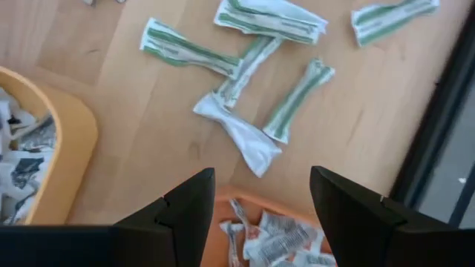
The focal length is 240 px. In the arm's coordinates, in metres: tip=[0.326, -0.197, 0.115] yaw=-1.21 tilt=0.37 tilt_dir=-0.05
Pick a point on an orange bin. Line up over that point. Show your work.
Orange bin: at (278, 231)
Where the gripper would land: (231, 153)
Offset right in the image ≈ 0.043 m
Offset up in the image ≈ -0.073 m
Image right, in the arm's axes = (cos(yaw), sin(yaw)) = (cos(-1.21), sin(-1.21)) = (0.353, -0.936)
Image up, in the arm's axes = (-sin(yaw), cos(yaw)) = (0.936, 0.353)
Move = offset right * image right + offset up * image up = 0.043 * (0.353, -0.936) + (-0.073) * (0.936, 0.353) = (-0.053, -0.066) m
New position = tip + move = (0.326, -0.197) + (-0.053, -0.066) = (0.273, -0.263) m
Length of the move = sqrt((-0.053)^2 + (-0.066)^2) = 0.085 m
Lined up before moving (within 0.02 m)? 0.085 >= 0.02, so no
